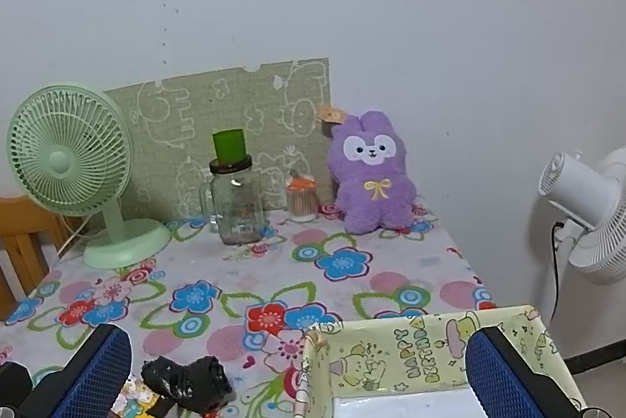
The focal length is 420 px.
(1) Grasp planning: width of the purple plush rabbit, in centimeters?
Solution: 12.0 centimeters
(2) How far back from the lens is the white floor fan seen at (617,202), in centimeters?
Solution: 61.3 centimeters
